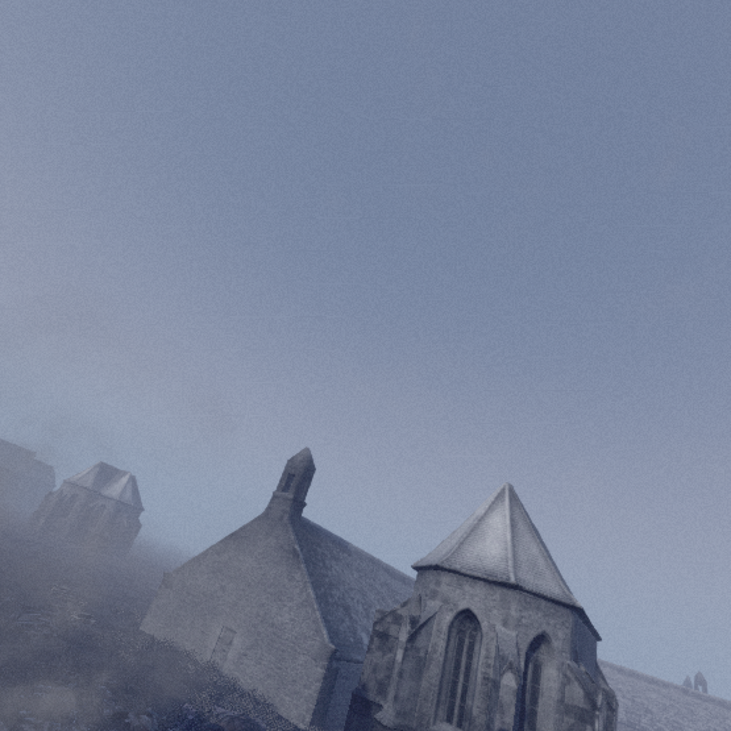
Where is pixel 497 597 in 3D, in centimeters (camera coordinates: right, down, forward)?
(473, 858, 1500)

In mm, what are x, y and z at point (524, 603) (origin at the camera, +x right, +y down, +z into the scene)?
(5633, 8665, 14759)

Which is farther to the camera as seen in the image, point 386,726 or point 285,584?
point 285,584

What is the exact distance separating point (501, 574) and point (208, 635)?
17552mm

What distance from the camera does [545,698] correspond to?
1399 cm

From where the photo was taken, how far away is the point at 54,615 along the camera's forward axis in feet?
67.7

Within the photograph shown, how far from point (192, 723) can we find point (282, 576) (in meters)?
8.99

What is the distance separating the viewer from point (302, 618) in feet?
68.4

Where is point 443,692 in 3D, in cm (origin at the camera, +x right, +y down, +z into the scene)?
(268, 1152, 1422)

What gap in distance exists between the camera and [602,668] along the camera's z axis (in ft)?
191

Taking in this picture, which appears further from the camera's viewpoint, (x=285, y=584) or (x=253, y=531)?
(x=253, y=531)

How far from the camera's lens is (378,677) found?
16510 mm

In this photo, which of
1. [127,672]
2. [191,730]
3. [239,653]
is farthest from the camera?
[239,653]

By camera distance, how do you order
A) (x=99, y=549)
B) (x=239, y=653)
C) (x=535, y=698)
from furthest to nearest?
1. (x=99, y=549)
2. (x=239, y=653)
3. (x=535, y=698)

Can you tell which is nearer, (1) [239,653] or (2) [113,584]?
(1) [239,653]

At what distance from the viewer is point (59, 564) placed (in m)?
38.1

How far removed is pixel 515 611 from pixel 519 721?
3247mm

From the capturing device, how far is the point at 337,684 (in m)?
20.1

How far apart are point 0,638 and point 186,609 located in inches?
407

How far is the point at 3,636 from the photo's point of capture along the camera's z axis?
52.4 ft

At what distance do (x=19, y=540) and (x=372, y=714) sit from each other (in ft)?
156

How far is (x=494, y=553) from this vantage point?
1640 centimetres

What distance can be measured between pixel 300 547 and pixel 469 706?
13.1 meters
